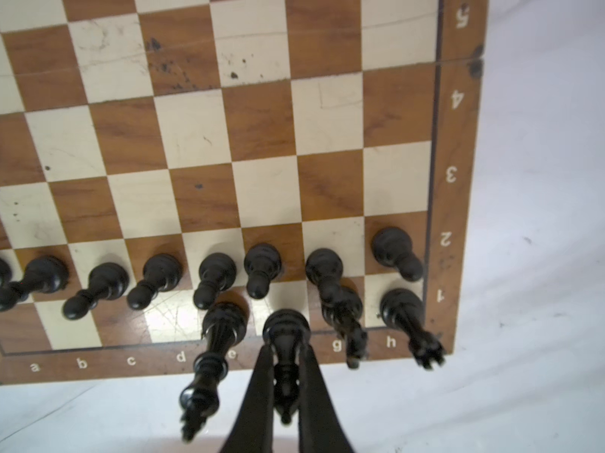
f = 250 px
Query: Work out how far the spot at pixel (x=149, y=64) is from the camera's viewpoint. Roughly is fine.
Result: about 85 mm
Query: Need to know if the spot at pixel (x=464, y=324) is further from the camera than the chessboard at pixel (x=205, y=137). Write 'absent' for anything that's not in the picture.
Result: yep
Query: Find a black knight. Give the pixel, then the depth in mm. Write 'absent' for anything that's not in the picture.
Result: (x=346, y=310), 102 mm
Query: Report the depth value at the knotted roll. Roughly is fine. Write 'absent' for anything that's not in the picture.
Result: absent
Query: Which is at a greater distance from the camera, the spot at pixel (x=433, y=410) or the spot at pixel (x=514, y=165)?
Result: the spot at pixel (x=433, y=410)
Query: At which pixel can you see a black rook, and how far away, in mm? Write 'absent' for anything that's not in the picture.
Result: (x=401, y=308), 109 mm
